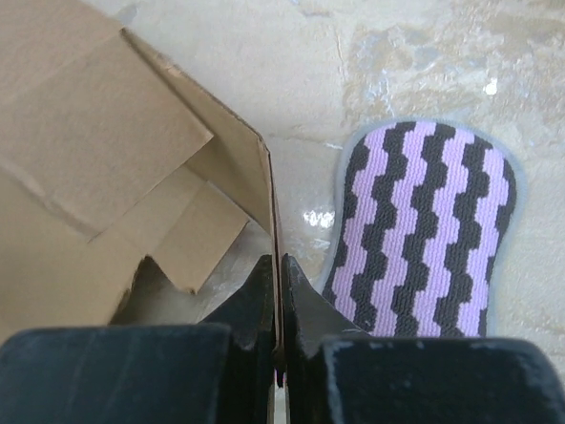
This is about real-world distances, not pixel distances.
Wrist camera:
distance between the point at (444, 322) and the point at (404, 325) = 0.018 metres
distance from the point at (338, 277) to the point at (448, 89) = 0.121 metres
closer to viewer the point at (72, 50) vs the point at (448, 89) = The point at (72, 50)
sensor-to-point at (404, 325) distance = 0.174 metres
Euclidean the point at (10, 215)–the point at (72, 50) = 0.148 metres
